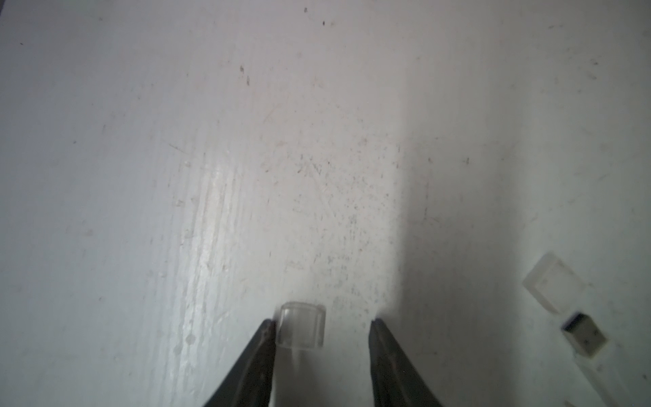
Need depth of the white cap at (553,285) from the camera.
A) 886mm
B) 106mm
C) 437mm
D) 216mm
B)
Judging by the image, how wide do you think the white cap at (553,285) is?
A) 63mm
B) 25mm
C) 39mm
B)
